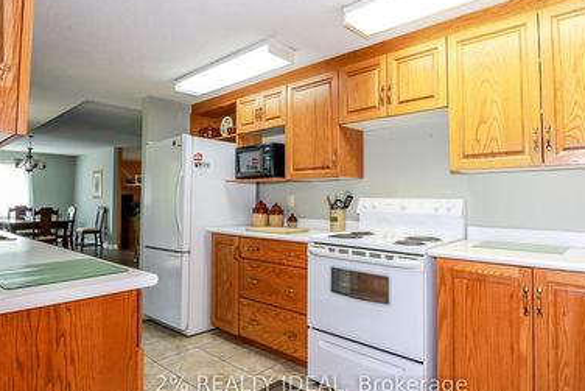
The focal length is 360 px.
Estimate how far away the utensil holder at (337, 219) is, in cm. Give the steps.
Edge pixels: (337, 209), (337, 232)
Physical size ~ 18.2 cm
Size in the image = 232 - 209 = 23 px
Depth = focal length * physical size / size in the image = 360 * 18.2 / 23 = 284.9 cm
